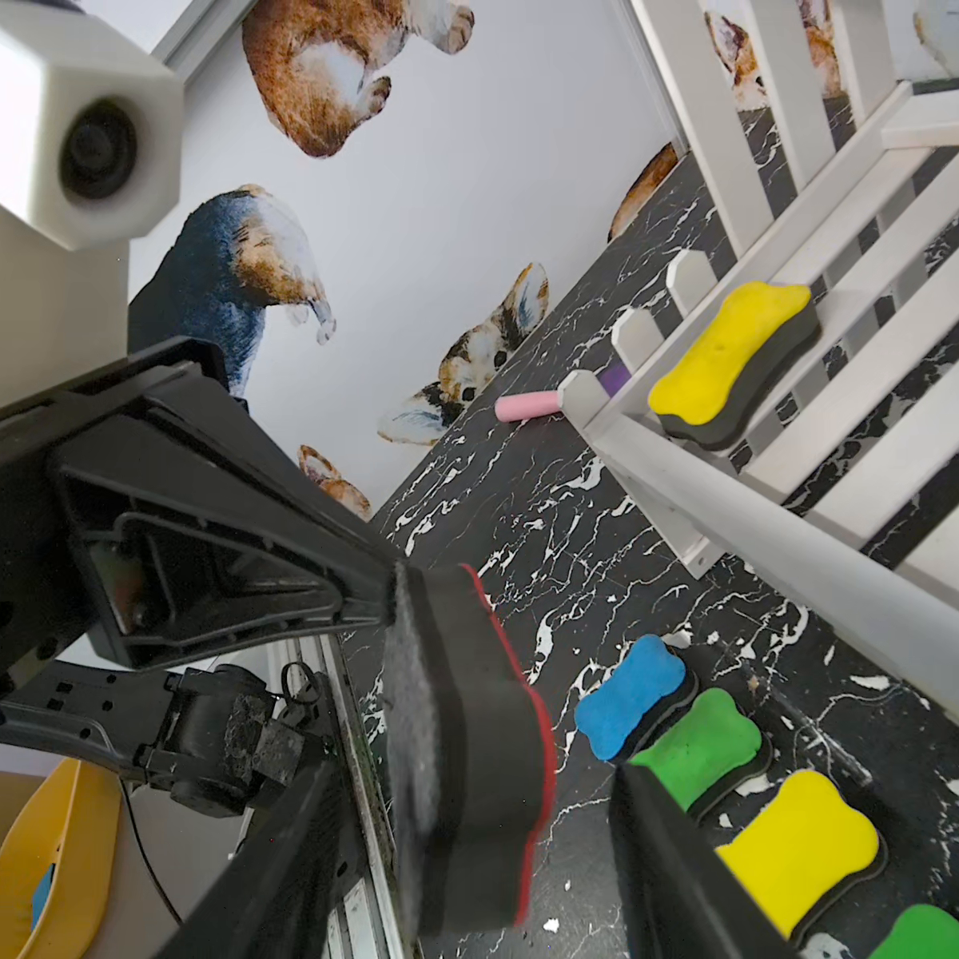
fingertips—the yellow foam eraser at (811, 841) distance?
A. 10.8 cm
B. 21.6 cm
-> B
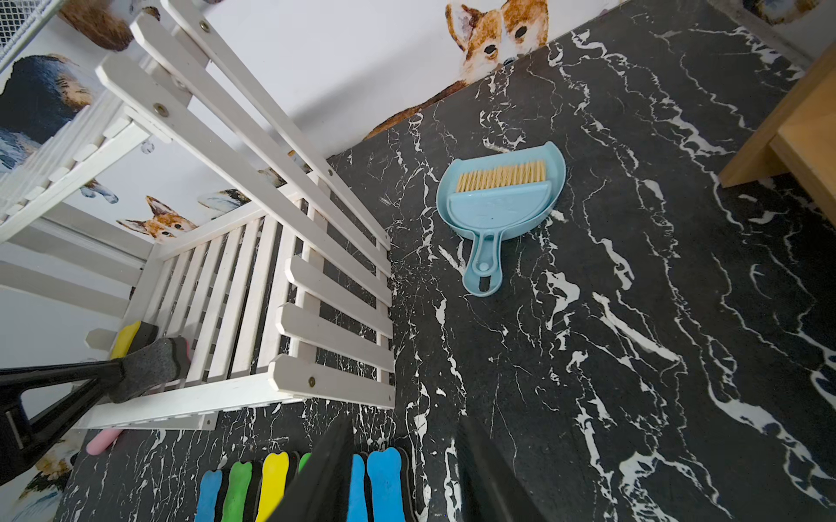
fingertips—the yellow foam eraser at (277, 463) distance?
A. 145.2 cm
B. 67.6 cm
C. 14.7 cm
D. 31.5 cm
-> D
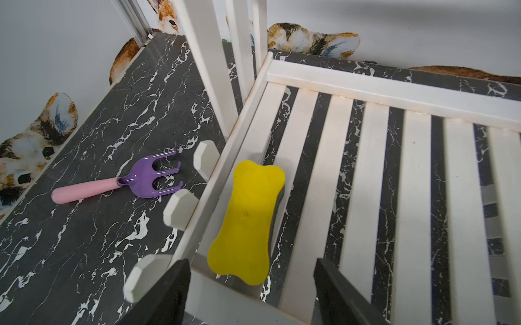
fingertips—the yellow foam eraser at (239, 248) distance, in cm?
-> 2.2 cm
